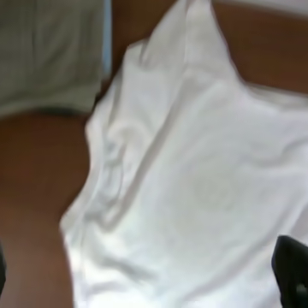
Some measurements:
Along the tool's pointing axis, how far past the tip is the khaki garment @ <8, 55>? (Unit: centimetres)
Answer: Roughly 36.2 centimetres ahead of the tips.
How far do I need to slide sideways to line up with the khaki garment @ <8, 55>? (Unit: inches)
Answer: It comes to 7.8 inches left.
